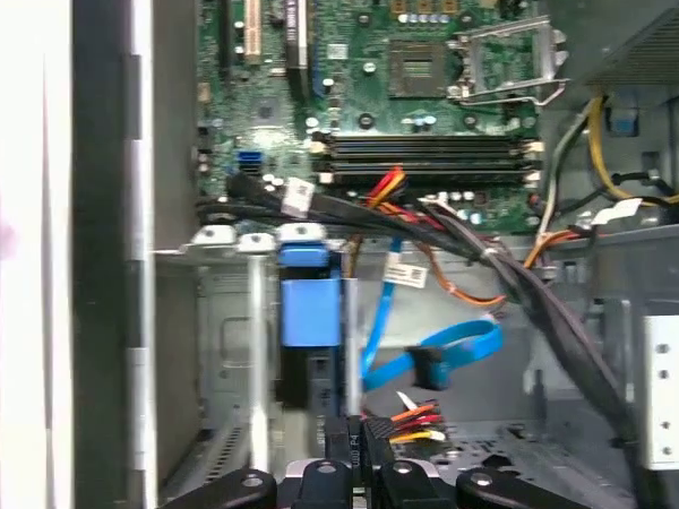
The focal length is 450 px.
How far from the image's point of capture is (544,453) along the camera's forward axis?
0.960ft

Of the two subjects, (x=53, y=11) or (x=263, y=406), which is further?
(x=53, y=11)

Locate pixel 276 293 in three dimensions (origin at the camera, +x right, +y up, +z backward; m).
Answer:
(-0.025, -0.016, -0.179)

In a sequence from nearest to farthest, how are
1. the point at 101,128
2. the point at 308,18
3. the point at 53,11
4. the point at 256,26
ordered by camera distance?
the point at 101,128 → the point at 308,18 → the point at 256,26 → the point at 53,11

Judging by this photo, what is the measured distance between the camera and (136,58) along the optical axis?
0.164 meters

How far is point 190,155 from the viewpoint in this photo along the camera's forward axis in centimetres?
29.8

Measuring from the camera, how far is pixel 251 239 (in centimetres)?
17.6

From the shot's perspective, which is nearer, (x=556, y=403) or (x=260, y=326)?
(x=260, y=326)

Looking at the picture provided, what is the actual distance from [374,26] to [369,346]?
0.228 metres

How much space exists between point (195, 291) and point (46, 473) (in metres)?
0.174

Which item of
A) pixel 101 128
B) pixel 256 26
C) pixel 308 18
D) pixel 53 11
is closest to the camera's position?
pixel 101 128

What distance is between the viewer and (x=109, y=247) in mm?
155

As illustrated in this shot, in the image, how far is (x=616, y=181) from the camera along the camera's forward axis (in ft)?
1.112

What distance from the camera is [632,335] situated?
23.3 centimetres

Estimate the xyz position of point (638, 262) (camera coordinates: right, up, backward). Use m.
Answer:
(0.151, -0.004, -0.229)

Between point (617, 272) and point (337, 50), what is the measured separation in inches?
9.15

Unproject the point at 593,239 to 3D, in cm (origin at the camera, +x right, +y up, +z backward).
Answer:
(14.3, 0.8, -25.5)

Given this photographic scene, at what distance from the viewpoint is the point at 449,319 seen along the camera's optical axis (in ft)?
1.099

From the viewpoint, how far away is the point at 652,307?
219 millimetres

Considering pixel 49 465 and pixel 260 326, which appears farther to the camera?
pixel 49 465

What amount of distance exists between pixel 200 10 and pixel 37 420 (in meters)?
0.321

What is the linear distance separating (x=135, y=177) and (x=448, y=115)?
0.236 metres

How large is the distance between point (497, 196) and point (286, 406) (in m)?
0.225
